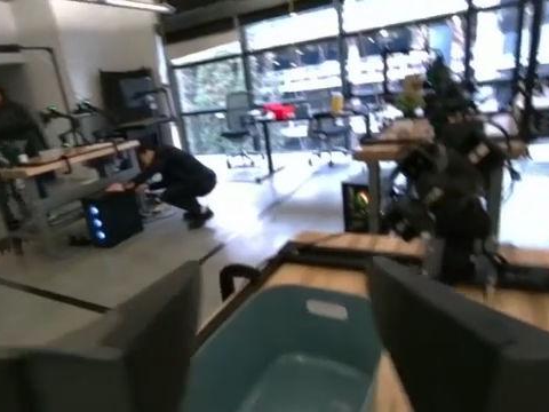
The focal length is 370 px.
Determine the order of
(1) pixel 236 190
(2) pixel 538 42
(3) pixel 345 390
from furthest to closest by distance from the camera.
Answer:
(1) pixel 236 190
(2) pixel 538 42
(3) pixel 345 390

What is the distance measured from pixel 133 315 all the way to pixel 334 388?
0.512 metres

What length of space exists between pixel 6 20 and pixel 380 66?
461.7 centimetres

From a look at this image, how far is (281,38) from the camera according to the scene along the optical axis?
4747 mm

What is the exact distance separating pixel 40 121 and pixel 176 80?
2.069 metres

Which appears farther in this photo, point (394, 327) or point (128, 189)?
point (128, 189)

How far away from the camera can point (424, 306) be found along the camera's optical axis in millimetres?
78

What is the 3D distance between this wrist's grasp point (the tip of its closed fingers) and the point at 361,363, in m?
0.480

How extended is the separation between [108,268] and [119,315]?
3.205m

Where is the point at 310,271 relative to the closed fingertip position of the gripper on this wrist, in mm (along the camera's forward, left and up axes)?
(740, -78, -129)

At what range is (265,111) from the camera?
5039 millimetres

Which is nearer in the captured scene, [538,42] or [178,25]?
[538,42]

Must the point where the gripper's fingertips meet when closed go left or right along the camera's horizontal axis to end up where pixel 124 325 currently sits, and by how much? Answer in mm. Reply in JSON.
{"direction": "left", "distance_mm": 29}

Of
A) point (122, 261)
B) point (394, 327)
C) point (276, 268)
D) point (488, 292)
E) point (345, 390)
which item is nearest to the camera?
point (394, 327)

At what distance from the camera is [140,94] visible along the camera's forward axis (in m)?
4.787

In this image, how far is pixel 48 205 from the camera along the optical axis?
11.437 ft

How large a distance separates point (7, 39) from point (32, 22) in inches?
16.23

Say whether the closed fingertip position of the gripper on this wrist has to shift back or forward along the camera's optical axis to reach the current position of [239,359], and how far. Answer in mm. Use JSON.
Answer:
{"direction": "forward", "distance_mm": 387}

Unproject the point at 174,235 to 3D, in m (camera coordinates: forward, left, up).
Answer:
(3.488, 0.962, -0.280)

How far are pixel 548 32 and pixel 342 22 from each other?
2009 mm

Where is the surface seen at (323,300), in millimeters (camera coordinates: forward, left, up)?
(539, -69, -136)

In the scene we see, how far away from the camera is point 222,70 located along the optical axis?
510.5cm

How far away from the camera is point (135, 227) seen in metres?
3.665

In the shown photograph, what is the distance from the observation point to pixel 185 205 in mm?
3750

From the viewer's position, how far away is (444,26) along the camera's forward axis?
406.0cm

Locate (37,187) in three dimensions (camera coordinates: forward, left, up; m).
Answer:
(3.469, 2.337, 0.186)

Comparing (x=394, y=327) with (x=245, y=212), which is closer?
(x=394, y=327)
